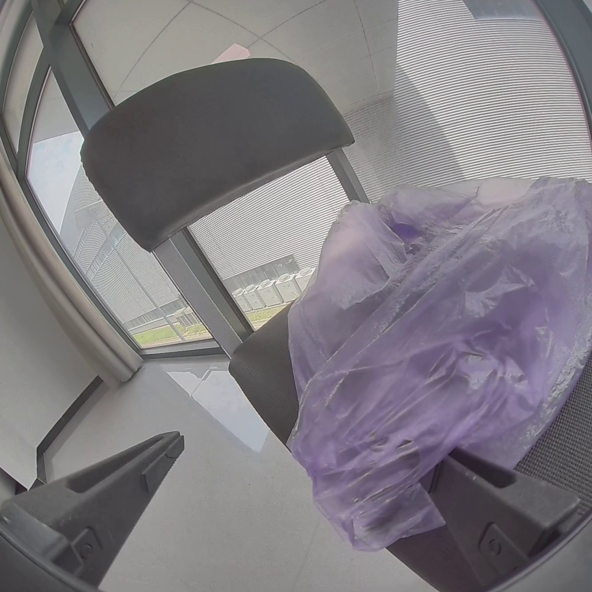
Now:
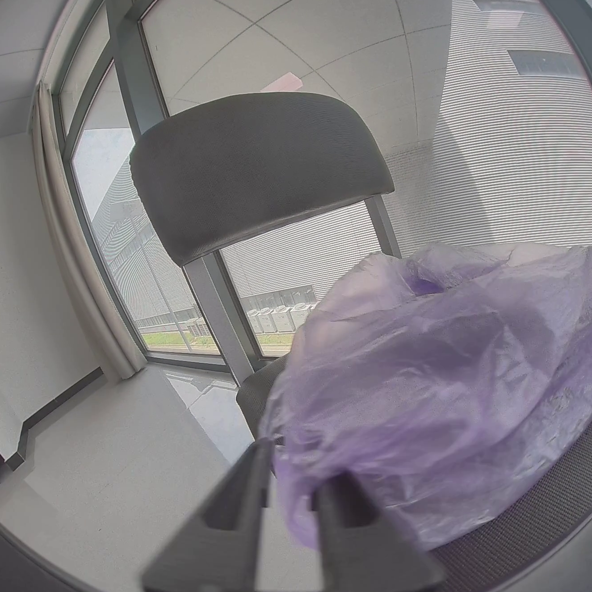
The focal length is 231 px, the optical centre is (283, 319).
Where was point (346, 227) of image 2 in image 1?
[315, 189]
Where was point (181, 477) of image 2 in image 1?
[197, 465]
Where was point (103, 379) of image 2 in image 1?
[104, 386]
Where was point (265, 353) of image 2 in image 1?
[256, 328]
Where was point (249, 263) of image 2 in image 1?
[224, 242]
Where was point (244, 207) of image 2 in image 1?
[204, 180]
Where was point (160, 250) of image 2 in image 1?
[133, 247]
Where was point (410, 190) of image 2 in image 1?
[375, 142]
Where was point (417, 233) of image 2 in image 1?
[388, 184]
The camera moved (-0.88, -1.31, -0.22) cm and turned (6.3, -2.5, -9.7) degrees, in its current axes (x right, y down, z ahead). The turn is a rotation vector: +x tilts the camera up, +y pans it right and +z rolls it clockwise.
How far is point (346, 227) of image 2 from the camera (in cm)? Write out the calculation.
In image 1: (315, 189)
Lens distortion: too large to triangulate
Estimated depth ≈ 64.3 cm
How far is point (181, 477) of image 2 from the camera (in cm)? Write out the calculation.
In image 1: (197, 465)
Lens distortion: too large to triangulate
Estimated depth ≈ 65.8 cm
